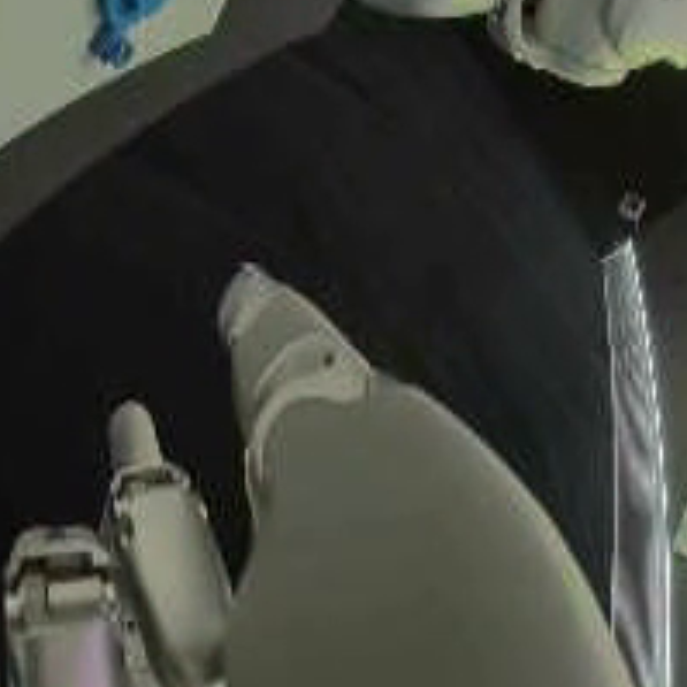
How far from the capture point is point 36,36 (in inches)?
7.73

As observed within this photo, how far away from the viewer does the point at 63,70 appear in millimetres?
239

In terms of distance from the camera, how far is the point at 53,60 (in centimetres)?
22.3

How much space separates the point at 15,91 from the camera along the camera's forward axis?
20.8 cm

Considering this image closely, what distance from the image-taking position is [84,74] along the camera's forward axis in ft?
0.860

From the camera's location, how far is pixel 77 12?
0.216 meters
